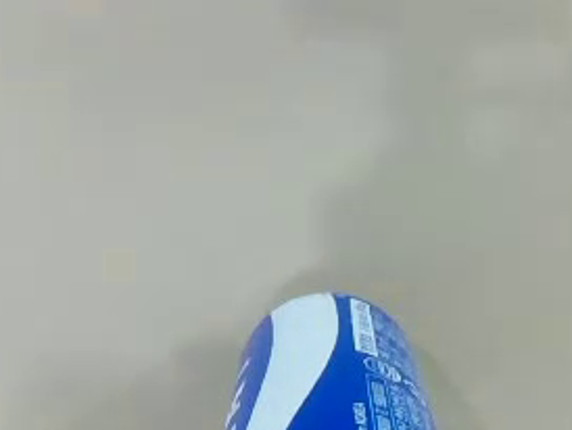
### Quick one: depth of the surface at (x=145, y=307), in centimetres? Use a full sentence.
The distance from the camera to the surface at (x=145, y=307) is 24.1 cm.

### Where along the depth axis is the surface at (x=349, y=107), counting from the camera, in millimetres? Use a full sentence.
In this image, the depth of the surface at (x=349, y=107) is roughly 227 mm.

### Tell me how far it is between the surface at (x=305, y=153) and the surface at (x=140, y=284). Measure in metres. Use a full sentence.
The actual distance between the surface at (x=305, y=153) and the surface at (x=140, y=284) is close to 0.067 m.

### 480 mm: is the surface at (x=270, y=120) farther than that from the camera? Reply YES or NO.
NO

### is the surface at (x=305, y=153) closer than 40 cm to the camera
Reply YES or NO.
YES

